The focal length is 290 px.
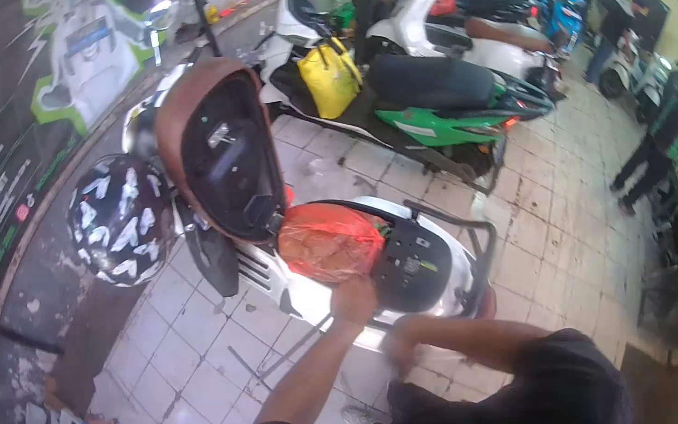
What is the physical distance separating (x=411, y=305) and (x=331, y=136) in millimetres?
1481

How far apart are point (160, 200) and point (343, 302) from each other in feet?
1.359

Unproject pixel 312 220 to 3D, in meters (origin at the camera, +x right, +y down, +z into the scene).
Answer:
(-0.078, 0.024, 0.847)

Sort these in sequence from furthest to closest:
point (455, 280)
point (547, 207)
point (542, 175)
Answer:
point (542, 175) → point (547, 207) → point (455, 280)

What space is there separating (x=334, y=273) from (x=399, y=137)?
102.8 centimetres

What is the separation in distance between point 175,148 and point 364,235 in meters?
0.544

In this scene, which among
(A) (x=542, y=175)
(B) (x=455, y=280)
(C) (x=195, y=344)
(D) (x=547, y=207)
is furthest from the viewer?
(A) (x=542, y=175)

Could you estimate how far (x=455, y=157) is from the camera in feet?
4.994

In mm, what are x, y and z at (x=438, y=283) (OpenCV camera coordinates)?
(268, 192, 730)

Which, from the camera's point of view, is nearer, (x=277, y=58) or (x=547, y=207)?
(x=277, y=58)

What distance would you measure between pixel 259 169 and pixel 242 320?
0.978m

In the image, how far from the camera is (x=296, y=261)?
802 millimetres

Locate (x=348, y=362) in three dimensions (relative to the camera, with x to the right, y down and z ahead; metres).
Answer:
(0.049, 0.806, 1.390)

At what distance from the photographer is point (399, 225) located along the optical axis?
2.672ft

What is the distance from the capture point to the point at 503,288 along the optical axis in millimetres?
1395

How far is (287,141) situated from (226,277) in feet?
3.978

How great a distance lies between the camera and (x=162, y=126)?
488 millimetres

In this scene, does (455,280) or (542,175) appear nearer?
(455,280)

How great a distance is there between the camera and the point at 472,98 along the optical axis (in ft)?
3.846

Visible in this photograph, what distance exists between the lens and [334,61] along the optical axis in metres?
1.452

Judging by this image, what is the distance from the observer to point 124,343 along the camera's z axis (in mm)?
1347

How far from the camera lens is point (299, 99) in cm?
170.7

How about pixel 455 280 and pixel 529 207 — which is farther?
pixel 529 207
